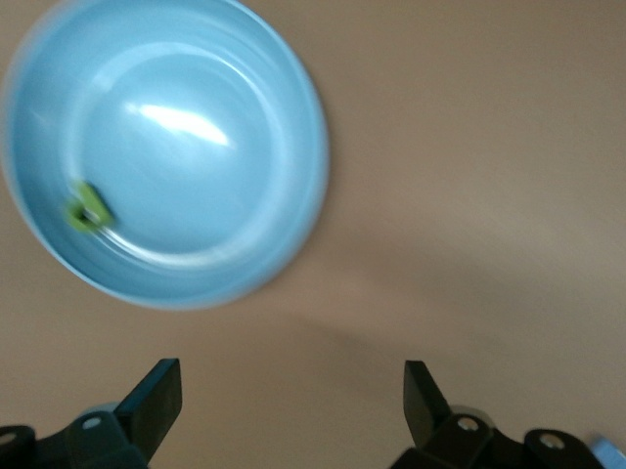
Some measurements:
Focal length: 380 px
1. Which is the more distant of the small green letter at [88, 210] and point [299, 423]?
Point [299, 423]
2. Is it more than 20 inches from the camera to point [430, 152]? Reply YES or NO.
NO
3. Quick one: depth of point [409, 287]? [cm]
About 27.5 centimeters
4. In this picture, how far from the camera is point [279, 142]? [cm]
About 25.0 centimeters
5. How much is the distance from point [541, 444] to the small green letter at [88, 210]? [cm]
About 27.2 centimeters
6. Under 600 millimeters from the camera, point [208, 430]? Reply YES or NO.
YES
